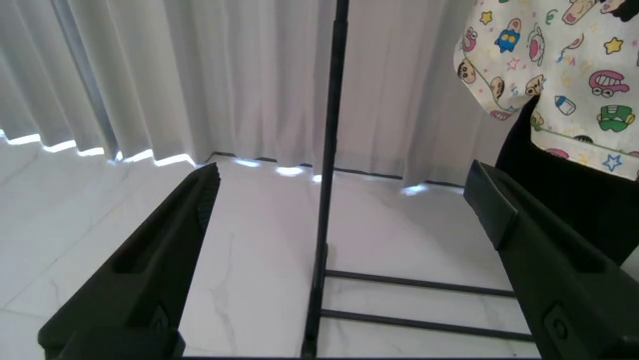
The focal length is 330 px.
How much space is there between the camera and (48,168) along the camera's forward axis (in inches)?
53.57

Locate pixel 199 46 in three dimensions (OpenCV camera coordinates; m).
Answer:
(-0.463, -0.529, 1.264)

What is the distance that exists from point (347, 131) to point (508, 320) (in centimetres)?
90.0

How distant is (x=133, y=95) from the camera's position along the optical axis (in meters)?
1.315

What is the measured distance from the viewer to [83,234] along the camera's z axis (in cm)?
108.7

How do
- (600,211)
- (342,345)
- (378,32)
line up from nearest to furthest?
(600,211) < (342,345) < (378,32)

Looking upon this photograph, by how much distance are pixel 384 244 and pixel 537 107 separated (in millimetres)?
680

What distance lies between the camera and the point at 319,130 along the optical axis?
1.368 m

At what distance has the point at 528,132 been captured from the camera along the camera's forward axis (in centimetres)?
73.2

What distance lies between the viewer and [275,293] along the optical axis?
966 millimetres

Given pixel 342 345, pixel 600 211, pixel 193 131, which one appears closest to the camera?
pixel 600 211

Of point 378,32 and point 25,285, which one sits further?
point 378,32

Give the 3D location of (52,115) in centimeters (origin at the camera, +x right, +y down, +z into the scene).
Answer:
(-116.3, -29.0, 140.8)

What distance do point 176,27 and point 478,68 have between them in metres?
1.019

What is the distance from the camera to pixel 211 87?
4.489 ft

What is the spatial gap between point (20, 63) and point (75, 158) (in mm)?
410

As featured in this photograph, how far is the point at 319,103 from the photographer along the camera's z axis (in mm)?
1304

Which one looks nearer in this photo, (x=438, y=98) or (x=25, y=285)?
(x=25, y=285)

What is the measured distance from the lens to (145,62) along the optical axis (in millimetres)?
1235

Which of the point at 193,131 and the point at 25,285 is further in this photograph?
the point at 193,131

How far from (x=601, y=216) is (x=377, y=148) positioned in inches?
34.17

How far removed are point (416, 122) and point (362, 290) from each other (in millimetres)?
707

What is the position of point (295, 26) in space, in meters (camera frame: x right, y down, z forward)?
(-0.080, -0.558, 1.163)
